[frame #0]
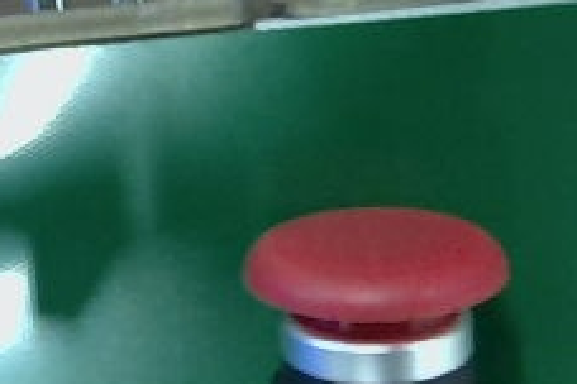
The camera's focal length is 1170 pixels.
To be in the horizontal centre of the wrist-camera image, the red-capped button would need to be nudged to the left.
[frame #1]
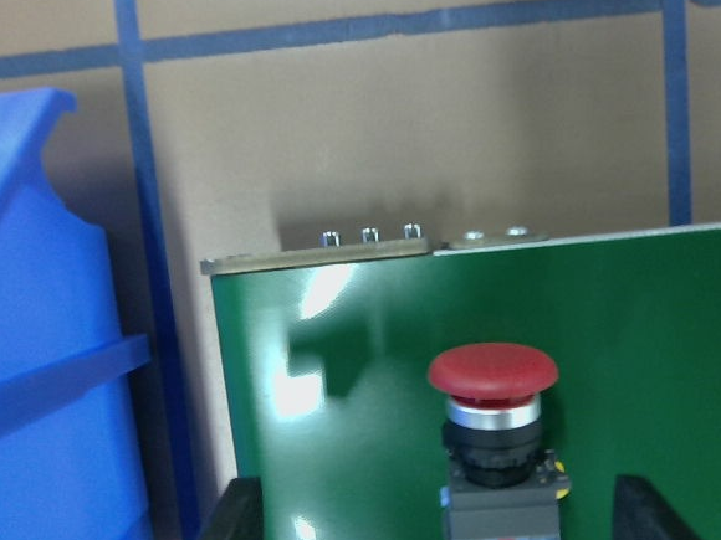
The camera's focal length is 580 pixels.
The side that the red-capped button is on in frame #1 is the right.
